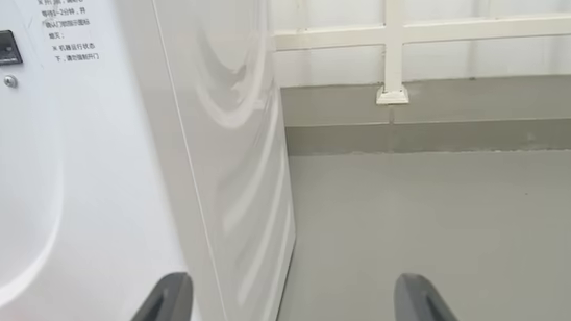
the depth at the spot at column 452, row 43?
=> Depth: 112.5 centimetres.
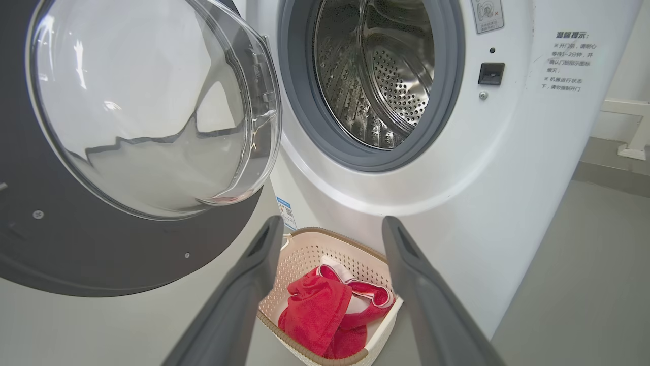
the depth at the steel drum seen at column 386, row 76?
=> Depth: 64.0 centimetres.
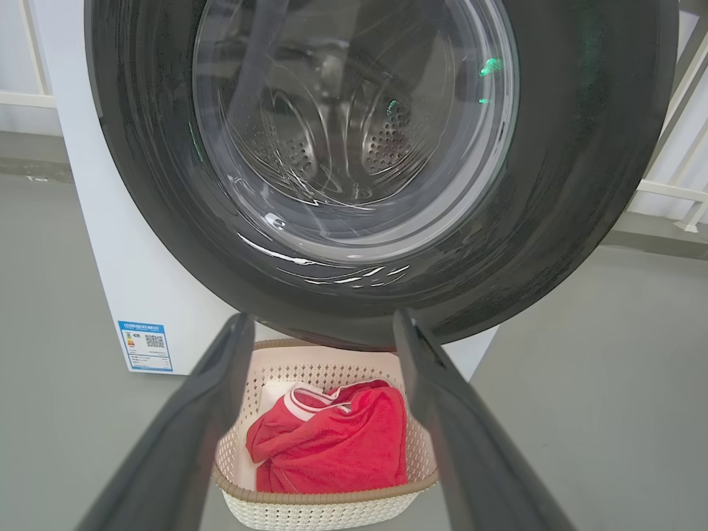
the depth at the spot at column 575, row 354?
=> Depth: 78.9 centimetres.
